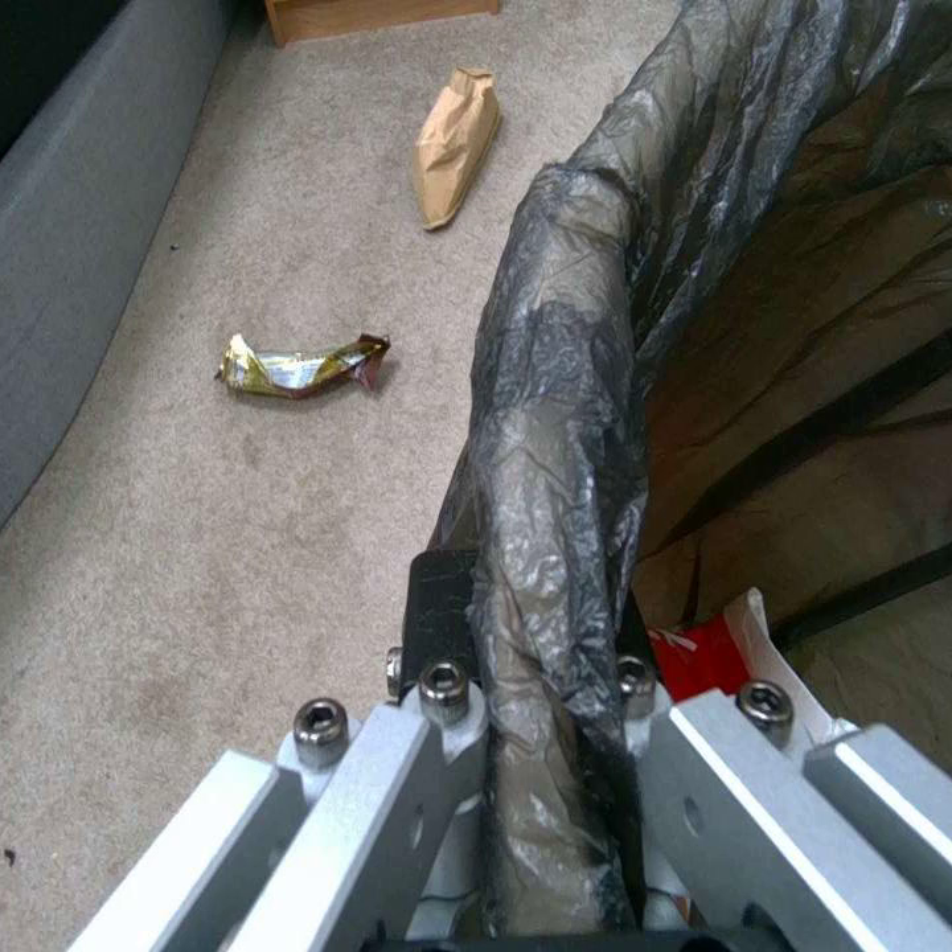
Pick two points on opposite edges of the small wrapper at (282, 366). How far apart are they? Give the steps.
True span: about 16.6 cm
Edges: (220, 366), (378, 366)
Span in pixels = 378 - 220 = 158 px
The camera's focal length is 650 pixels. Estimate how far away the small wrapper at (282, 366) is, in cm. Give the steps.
Depth = focal length * true span / span in pixels = 650 * 16.6 / 158 = 68.3 cm
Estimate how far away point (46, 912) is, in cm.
47.2
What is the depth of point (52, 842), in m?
0.50
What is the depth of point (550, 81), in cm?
90.7
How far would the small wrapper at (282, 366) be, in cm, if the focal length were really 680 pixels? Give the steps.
Depth = focal length * true span / span in pixels = 680 * 16.6 / 158 = 71.4 cm
